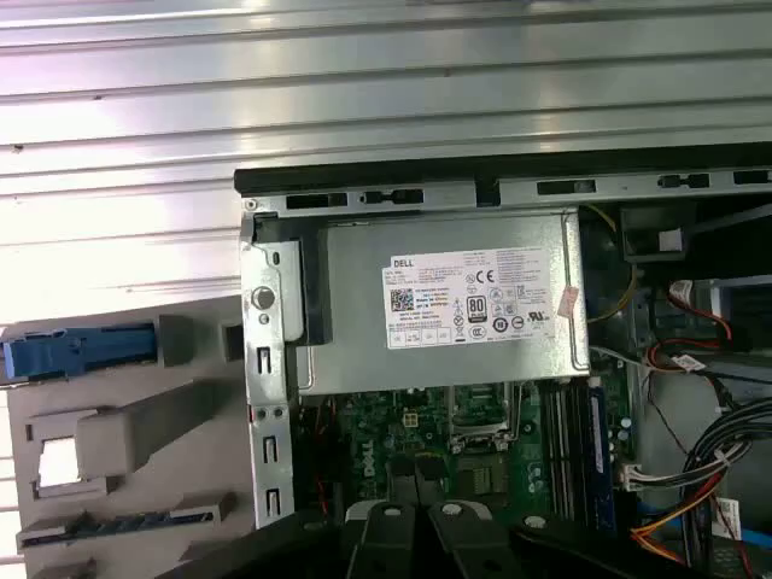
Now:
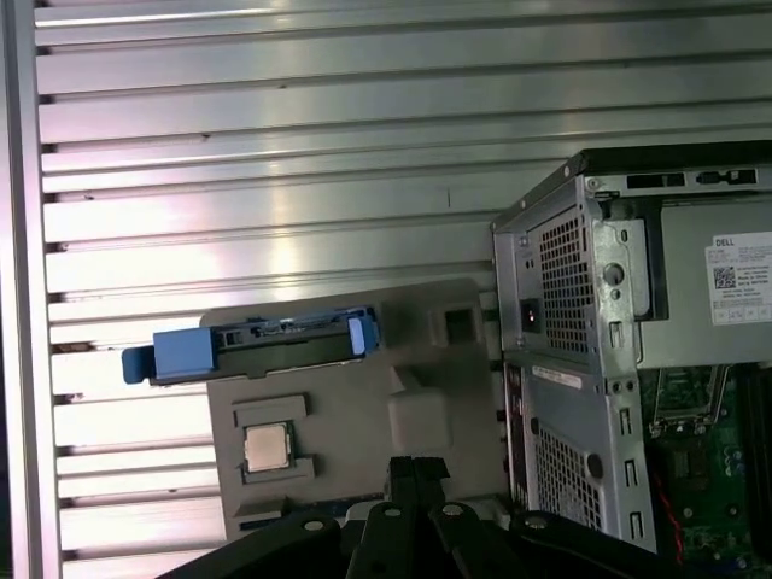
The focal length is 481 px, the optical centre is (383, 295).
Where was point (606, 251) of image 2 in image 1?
[255, 274]
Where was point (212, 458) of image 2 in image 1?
[14, 473]
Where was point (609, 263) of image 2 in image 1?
[259, 287]
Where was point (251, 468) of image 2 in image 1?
[43, 483]
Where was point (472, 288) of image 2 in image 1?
hidden
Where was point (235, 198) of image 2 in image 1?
[43, 210]
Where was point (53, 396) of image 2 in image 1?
out of view
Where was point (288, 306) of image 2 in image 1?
[93, 319]
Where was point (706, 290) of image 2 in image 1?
[382, 312]
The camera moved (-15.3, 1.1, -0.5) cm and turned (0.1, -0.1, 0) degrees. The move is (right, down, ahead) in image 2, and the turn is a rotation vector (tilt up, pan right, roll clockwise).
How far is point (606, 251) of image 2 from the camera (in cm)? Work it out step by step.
Match in image 1: (255, 274)
Lens distortion: small
Without the rotation = (255, 274) rotated by (-0.1, 0.1, 0) degrees = (256, 275)
Disparity in x = 256 - 606 = -350 px
Pixels from centre = 256 - 383 = -127 px
Depth = (focal length × move right - pixels from centre × move ahead) / disparity = (481 × (-15.3) - (-127) × (-0.5)) / (-350) = (-7359.3 - 63.5) / (-350) = -7422.8 / (-350) = 21.2 cm
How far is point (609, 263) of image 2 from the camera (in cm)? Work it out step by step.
Match in image 1: (259, 287)
Lens distortion: small
Without the rotation = (259, 287) rotated by (-0.1, 0.1, 0) degrees = (260, 288)
Disparity in x = 260 - 609 = -349 px
Pixels from centre = 260 - 383 = -123 px
Depth = (focal length × move right - pixels from centre × move ahead) / disparity = (481 × (-15.3) - (-123) × (-0.5)) / (-349) = (-7359.3 - 61.5) / (-349) = -7420.8 / (-349) = 21.3 cm
